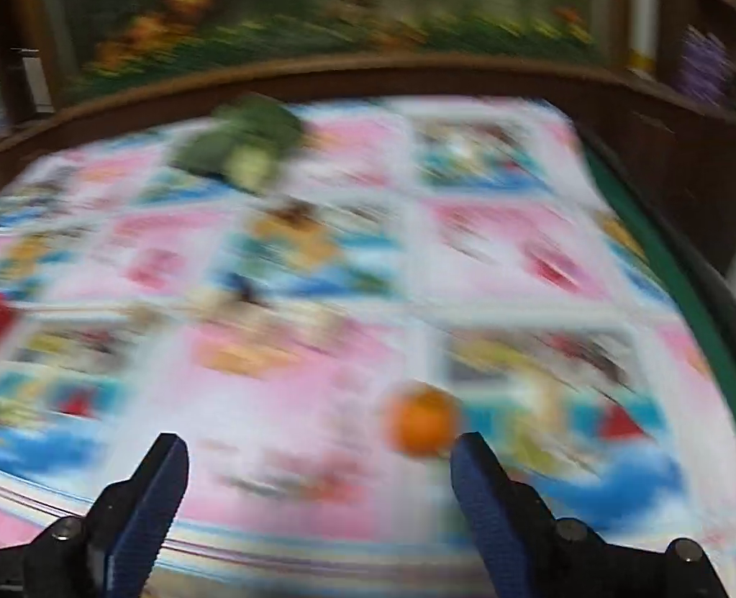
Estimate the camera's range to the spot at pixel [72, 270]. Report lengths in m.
0.307 m
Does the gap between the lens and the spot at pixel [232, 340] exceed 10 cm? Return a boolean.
True
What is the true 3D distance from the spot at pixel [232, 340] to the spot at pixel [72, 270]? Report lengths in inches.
7.4 in
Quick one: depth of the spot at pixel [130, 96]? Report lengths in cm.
106.9 cm
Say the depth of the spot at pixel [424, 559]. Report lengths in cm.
14.2 cm
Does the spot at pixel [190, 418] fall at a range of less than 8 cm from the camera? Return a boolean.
False
